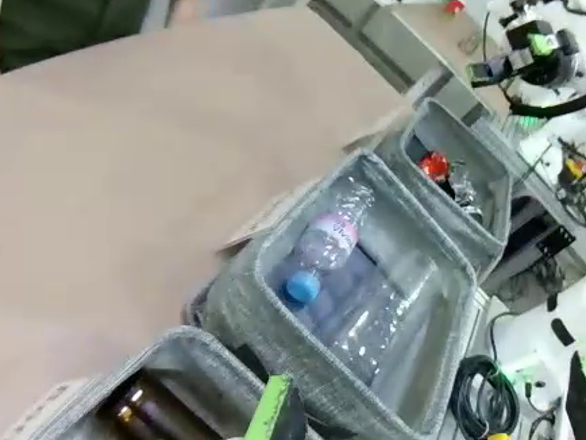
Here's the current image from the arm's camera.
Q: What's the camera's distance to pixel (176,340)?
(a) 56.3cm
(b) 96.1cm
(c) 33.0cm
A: c
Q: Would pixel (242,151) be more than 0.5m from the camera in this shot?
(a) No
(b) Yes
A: b
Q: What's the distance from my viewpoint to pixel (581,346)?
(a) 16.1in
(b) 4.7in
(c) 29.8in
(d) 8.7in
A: c
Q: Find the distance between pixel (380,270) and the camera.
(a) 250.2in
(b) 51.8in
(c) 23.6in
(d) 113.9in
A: c
